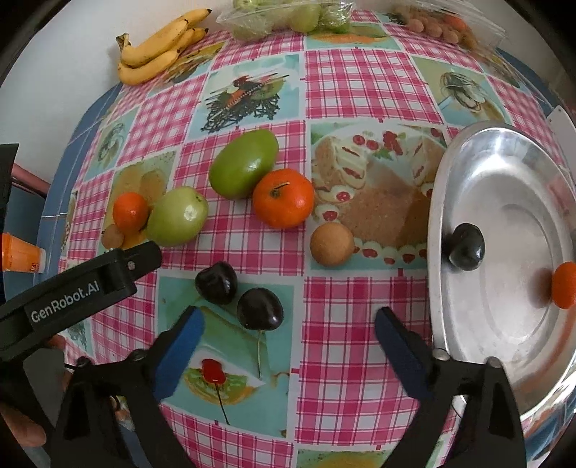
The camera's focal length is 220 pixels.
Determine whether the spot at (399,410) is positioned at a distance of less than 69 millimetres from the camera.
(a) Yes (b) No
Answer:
b
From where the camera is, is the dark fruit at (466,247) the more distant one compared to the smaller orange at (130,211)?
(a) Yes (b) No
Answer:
b
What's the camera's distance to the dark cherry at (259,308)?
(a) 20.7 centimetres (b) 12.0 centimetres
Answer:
b
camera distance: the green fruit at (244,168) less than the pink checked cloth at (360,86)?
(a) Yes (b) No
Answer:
a
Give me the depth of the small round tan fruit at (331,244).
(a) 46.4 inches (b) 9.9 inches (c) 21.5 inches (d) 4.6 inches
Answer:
d
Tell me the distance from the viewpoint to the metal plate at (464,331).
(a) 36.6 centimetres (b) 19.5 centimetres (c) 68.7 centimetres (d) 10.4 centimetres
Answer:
d
